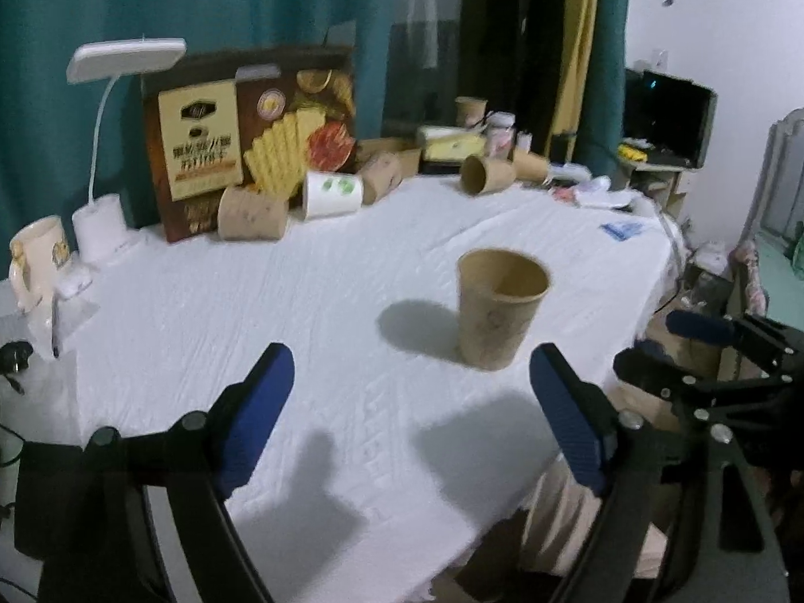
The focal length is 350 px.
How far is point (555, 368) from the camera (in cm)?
9.5
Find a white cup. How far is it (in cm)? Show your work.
Location: (326, 194)
Edge pixels: (303, 195), (363, 195)
Span in the image = 363 - 303 = 60 px
True span ≈ 8.8 cm
Distance from the camera = focal length * true span / span in the image = 350 * 8.8 / 60 = 51.3 cm
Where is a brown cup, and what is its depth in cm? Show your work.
Location: (501, 284)
Edge pixels: (503, 249), (504, 367)
Span in the image = sqrt((504 - 503)^2 + (367 - 249)^2) = 118 px
True span ≈ 9.8 cm
Distance from the camera = focal length * true span / span in the image = 350 * 9.8 / 118 = 29.1 cm
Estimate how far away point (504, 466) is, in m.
0.201
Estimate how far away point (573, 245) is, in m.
0.475
